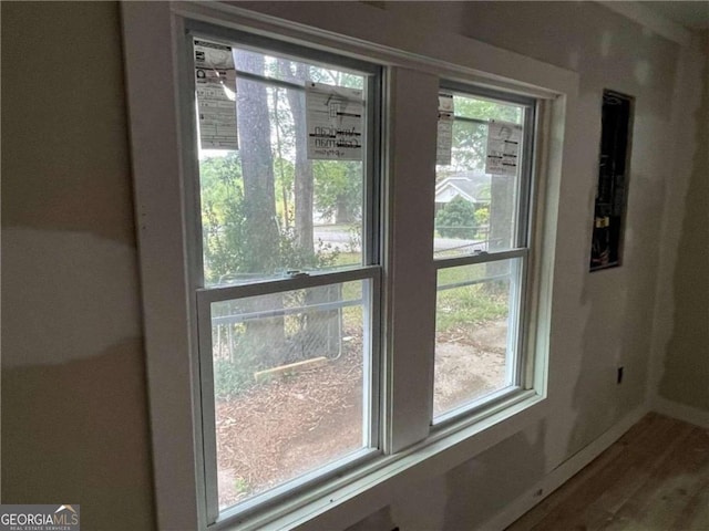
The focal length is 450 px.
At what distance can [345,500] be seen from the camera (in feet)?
4.93

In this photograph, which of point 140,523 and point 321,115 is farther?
point 321,115

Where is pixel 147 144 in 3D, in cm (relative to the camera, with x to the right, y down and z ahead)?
(-47, -28, 102)

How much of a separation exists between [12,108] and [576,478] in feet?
9.97

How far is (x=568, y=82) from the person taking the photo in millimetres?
2061

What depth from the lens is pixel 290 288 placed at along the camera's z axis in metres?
1.39

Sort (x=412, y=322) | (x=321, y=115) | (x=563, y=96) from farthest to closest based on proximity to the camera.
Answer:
(x=563, y=96) → (x=412, y=322) → (x=321, y=115)

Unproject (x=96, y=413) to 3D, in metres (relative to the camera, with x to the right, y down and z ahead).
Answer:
(-0.60, 0.34, 1.04)

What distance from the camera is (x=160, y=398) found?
110 cm

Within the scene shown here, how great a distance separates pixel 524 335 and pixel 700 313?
1.71 metres

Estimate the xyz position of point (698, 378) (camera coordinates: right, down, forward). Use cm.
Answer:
(243, 80, 315)

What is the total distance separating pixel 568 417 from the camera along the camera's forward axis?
2.52m

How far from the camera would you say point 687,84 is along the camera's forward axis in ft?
9.71

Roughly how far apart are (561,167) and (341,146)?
122cm

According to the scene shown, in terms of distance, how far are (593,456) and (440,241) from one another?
76.8 inches

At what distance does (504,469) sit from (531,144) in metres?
1.56

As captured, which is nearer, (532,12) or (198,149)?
(198,149)

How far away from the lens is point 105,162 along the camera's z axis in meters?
0.99

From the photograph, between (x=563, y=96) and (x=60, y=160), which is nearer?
(x=60, y=160)

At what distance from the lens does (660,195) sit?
9.78 ft

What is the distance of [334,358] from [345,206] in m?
0.54

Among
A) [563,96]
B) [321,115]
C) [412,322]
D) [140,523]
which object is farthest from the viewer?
[563,96]

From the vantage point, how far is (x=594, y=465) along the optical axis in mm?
2727
